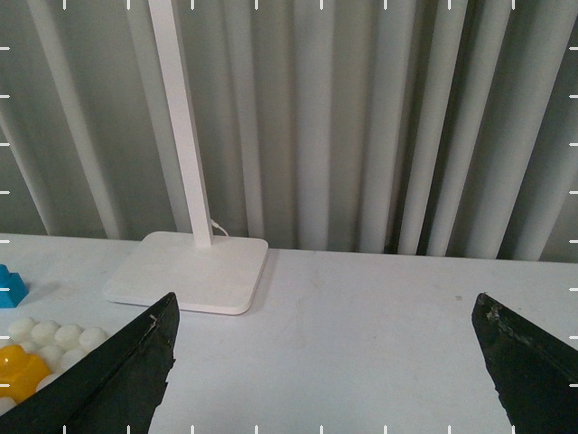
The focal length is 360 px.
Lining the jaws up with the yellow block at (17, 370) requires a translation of 26 cm to the left and 21 cm down.
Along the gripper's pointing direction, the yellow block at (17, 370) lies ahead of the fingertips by 14 cm.
